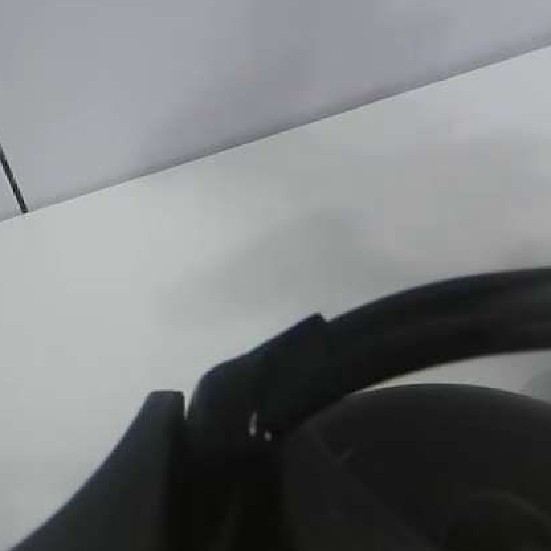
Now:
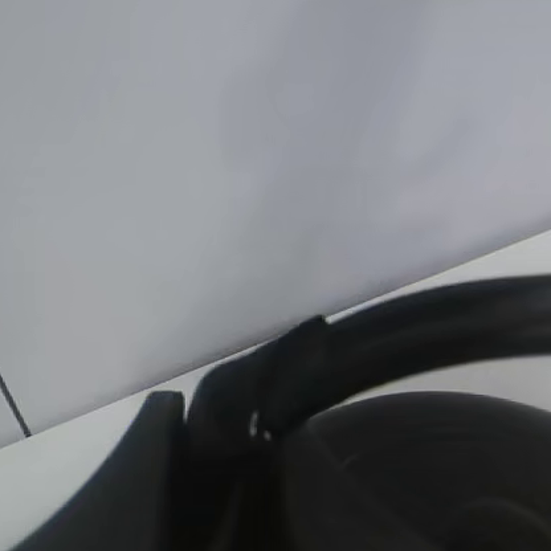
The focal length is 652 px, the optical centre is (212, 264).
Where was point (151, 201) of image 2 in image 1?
out of view
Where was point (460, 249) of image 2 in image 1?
[457, 62]
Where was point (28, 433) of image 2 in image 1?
[25, 209]
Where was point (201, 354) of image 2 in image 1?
[201, 147]
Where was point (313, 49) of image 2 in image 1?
out of view
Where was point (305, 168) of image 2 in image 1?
out of view
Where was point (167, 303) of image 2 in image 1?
[165, 84]
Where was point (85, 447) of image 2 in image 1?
[82, 222]
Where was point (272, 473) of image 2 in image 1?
on the gripper
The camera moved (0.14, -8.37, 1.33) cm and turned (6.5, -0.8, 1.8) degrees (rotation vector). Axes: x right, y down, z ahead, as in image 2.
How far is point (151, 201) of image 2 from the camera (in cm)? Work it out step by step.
In image 1: out of view, so can't triangulate
Estimated depth ≈ 34.2 cm
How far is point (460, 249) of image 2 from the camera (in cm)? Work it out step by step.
In image 1: (457, 62)
Lens distortion: small
Corrected for the turn = (457, 62) rotated by (-6.5, 0.8, -1.8) degrees = (455, 132)
Parallax in y = 132 - 249 = -117 px
Pixels from centre = 132 - 264 = -132 px
Depth = (focal length × move down - pixels from centre × move ahead) / parallax = (652 × (-8.37) - (-132) × 1.33) / (-117) = (-5457.24 - (-175.56)) / (-117) = -5281.68 / (-117) = 45.1 cm
